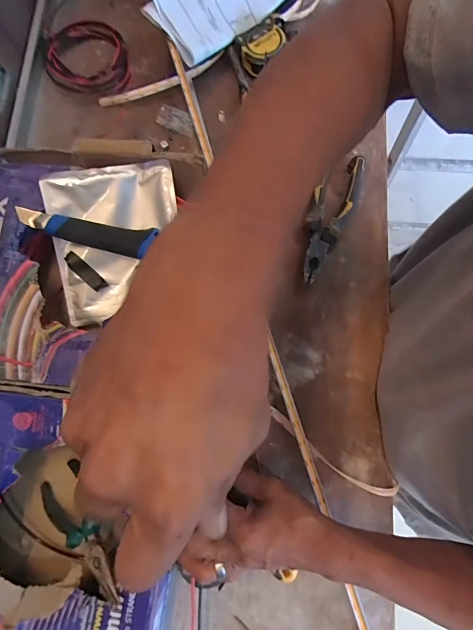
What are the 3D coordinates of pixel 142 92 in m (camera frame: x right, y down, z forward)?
(-0.139, -0.329, 0.504)

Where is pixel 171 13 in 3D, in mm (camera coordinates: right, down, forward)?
(-86, -397, 449)

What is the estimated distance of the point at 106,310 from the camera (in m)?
0.431

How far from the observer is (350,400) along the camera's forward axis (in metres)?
0.428

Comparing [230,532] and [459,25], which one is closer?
[459,25]

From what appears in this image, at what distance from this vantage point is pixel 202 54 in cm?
46.8

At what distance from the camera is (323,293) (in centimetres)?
45.2

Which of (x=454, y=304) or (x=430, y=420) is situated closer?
(x=454, y=304)

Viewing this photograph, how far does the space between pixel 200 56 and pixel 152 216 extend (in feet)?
0.794

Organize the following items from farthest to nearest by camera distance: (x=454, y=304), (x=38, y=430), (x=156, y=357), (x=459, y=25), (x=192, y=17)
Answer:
1. (x=192, y=17)
2. (x=38, y=430)
3. (x=454, y=304)
4. (x=459, y=25)
5. (x=156, y=357)

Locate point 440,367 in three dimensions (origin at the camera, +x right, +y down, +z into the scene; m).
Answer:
(0.170, 0.044, 0.284)

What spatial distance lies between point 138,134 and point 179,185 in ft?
0.481

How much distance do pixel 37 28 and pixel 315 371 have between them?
0.644m

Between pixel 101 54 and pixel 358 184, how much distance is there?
1.473ft

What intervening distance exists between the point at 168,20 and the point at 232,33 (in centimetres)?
9.9

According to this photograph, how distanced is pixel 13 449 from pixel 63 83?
510mm

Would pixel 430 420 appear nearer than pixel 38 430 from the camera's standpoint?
Yes

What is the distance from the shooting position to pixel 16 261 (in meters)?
0.393

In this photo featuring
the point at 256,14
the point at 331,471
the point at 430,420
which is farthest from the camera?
the point at 256,14

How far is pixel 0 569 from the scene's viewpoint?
343mm

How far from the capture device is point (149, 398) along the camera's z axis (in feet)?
0.419

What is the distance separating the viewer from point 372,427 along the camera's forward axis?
42.4 centimetres

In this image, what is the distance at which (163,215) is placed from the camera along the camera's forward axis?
17.13 inches
